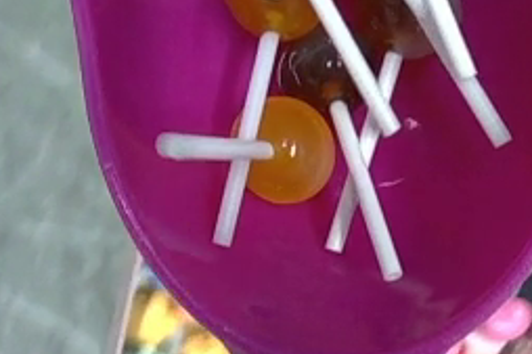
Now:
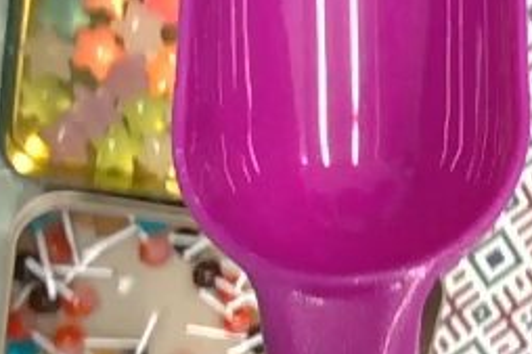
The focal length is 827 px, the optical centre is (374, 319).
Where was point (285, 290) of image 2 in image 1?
moved
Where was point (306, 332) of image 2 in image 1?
moved
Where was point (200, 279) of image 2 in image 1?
out of view
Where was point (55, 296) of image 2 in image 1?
out of view
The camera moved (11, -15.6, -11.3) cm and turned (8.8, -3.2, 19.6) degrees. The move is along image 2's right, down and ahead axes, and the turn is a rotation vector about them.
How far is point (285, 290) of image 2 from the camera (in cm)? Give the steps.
In image 1: it moved, so can't triangulate
Estimated depth ≈ 10.7 cm
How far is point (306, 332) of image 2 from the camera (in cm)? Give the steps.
In image 1: it moved, so can't triangulate
Estimated depth ≈ 10.8 cm
